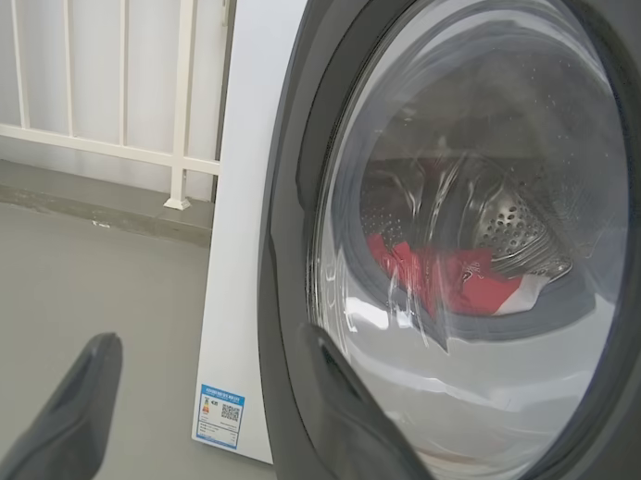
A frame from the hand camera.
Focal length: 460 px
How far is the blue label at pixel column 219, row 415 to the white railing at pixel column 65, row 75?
roughly 0.982 m
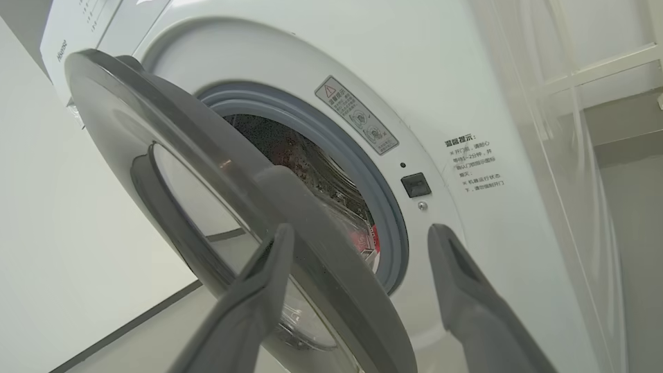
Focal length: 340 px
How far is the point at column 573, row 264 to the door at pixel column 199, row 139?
roughly 0.277 m
